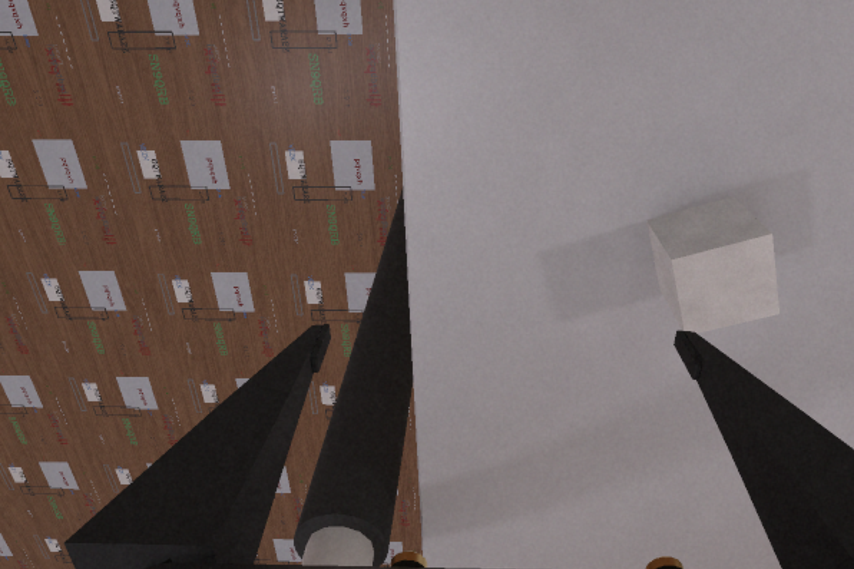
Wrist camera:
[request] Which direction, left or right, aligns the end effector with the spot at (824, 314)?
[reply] right
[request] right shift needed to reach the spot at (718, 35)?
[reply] yes
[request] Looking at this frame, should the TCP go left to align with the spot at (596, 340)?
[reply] no
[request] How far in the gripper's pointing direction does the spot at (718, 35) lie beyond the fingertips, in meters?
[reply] 0.25 m
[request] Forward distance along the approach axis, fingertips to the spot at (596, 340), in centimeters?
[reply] 25 cm
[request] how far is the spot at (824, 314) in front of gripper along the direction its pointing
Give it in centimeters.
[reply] 25 cm
